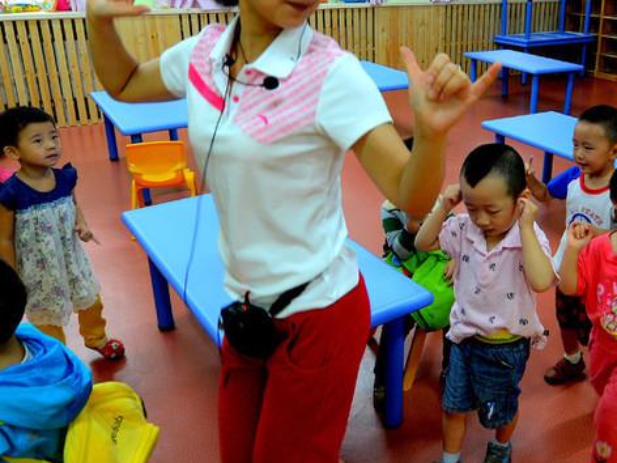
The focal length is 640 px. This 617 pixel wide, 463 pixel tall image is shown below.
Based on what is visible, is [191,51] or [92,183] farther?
[92,183]

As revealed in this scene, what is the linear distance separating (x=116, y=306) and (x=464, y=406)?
1.87 meters

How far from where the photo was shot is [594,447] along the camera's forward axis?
1796 millimetres

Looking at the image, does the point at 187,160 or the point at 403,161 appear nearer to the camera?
the point at 403,161

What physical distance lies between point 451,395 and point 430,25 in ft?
21.6

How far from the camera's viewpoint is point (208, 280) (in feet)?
6.96

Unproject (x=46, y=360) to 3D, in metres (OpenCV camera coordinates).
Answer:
(-0.48, 0.24, 1.38)

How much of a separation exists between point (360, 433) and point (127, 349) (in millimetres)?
1110

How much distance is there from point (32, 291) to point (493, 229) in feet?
5.36

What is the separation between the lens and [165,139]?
5.95 metres

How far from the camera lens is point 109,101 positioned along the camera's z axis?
186 inches

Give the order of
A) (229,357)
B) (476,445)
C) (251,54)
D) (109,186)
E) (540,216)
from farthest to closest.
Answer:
(109,186) → (540,216) → (476,445) → (229,357) → (251,54)

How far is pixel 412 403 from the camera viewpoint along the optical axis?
2.37 metres

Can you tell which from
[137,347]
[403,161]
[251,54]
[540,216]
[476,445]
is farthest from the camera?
[540,216]

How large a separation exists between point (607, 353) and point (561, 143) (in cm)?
190

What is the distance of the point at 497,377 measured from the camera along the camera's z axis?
178cm

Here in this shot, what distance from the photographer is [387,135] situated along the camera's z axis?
1026 mm

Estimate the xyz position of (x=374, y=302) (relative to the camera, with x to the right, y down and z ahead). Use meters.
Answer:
(0.21, 0.21, 1.90)

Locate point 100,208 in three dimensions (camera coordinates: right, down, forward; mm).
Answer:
(-1263, -170, 4388)

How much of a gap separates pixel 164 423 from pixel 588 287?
152cm

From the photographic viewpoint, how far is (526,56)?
591cm

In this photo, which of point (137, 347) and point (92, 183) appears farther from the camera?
point (92, 183)

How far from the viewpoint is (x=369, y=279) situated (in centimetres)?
203
